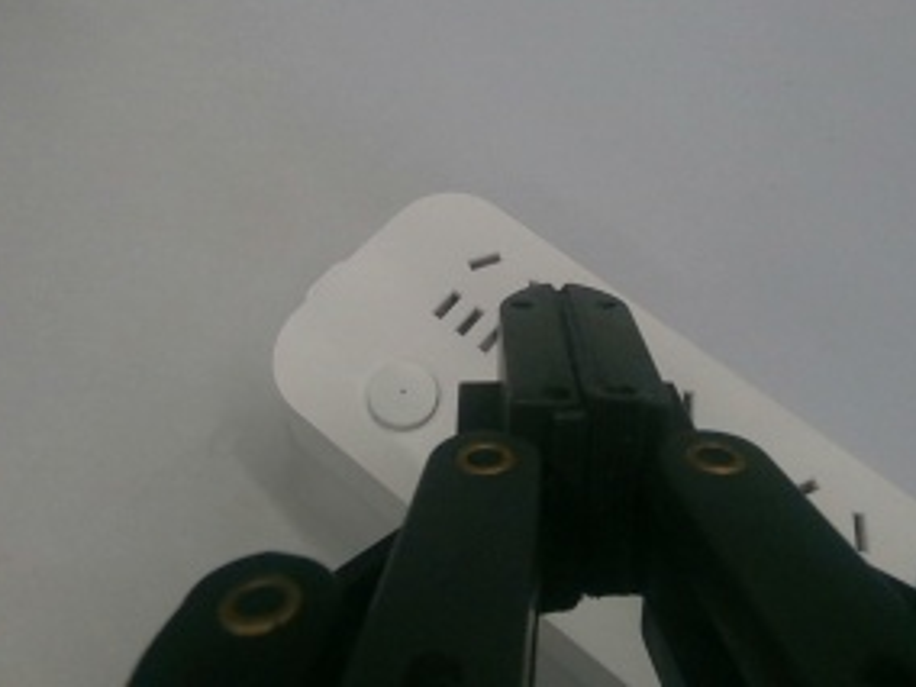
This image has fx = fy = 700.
### What's the distance to the white rectangular plastic power strip at pixel (446, 349) from the camera position, in meters? Reply in plain English.
The distance from the camera to the white rectangular plastic power strip at pixel (446, 349) is 0.153 m.

### Do you have the round button in sight?
Yes.

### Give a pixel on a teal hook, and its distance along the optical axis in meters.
This photo doesn't show any teal hook.

